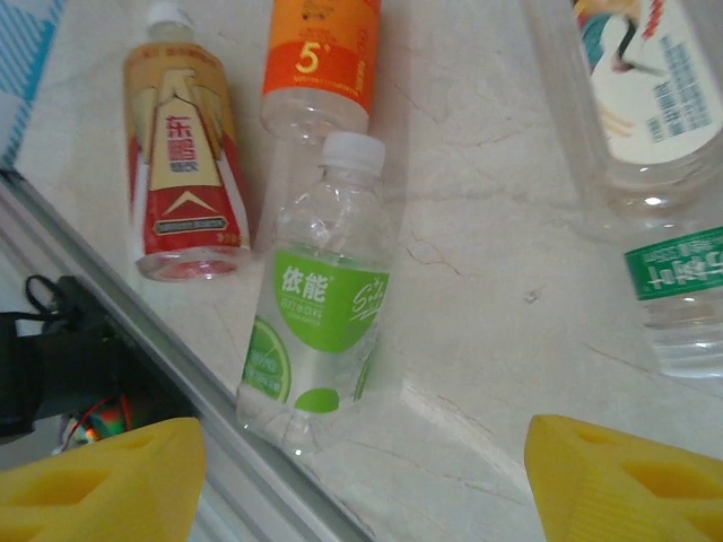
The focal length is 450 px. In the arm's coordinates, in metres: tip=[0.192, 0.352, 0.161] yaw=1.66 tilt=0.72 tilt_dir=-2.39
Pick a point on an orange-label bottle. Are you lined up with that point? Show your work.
Orange-label bottle: pixel (319, 62)
Where the gripper would land if lowered straight down: (501, 365)
Offset right in the image ≈ -0.066 m
Offset up in the image ≈ 0.145 m
Image right, in the arm's axes = (cos(yaw), sin(yaw)) = (cos(1.66), sin(1.66)) = (-0.089, 0.996)
Image up, in the arm's axes = (-sin(yaw), cos(yaw)) = (-0.996, -0.089)
Move = offset right * image right + offset up * image up = -0.066 * (-0.089, 0.996) + 0.145 * (-0.996, -0.089) = (-0.139, -0.079) m
Goal = tip + move = (0.192, 0.352) + (-0.139, -0.079) = (0.053, 0.273) m
Distance to move = sqrt((-0.139)^2 + (-0.079)^2) = 0.160 m
Lined up (within 0.02 m)? 0.160 >= 0.02, so no
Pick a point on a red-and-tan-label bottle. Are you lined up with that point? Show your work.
Red-and-tan-label bottle: pixel (181, 169)
Where the gripper would land if lowered straight down: (501, 365)
Offset right in the image ≈ -0.158 m
Offset up in the image ≈ 0.108 m
Image right, in the arm's axes = (cos(yaw), sin(yaw)) = (cos(1.66), sin(1.66)) = (-0.089, 0.996)
Image up, in the arm's axes = (-sin(yaw), cos(yaw)) = (-0.996, -0.089)
Move = offset right * image right + offset up * image up = -0.158 * (-0.089, 0.996) + 0.108 * (-0.996, -0.089) = (-0.094, -0.167) m
Goal = tip + move = (0.192, 0.352) + (-0.094, -0.167) = (0.098, 0.185) m
Distance to move = sqrt((-0.094)^2 + (-0.167)^2) = 0.192 m
Lined up (within 0.02 m)? 0.192 >= 0.02, so no
